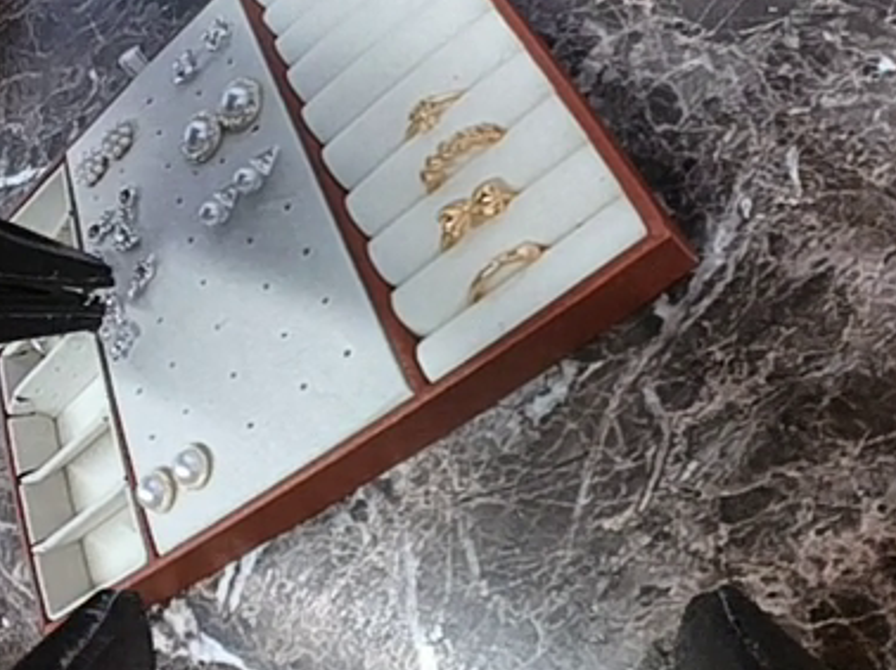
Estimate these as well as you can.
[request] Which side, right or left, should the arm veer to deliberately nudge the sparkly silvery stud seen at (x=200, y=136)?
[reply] left
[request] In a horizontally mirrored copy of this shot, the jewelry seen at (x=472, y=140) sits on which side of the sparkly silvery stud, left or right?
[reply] left
